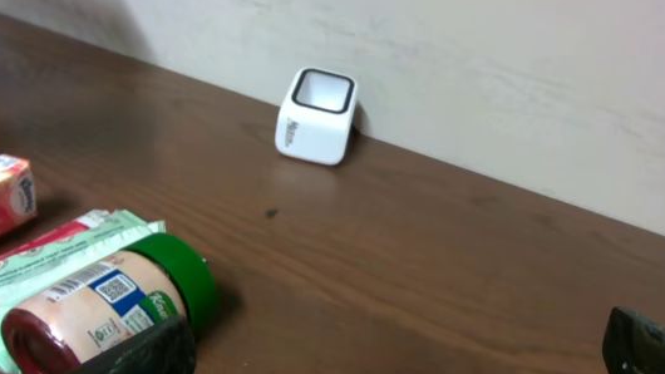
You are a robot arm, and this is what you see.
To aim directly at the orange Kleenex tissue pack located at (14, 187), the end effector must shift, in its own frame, down.
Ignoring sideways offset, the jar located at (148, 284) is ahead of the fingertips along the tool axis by 0.109 m.
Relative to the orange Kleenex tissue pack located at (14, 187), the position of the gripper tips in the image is lower.
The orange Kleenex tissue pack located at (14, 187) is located 0.337 m from the end effector's fingertips.
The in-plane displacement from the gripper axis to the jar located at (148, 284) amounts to 0.133 m left and 0.063 m down.
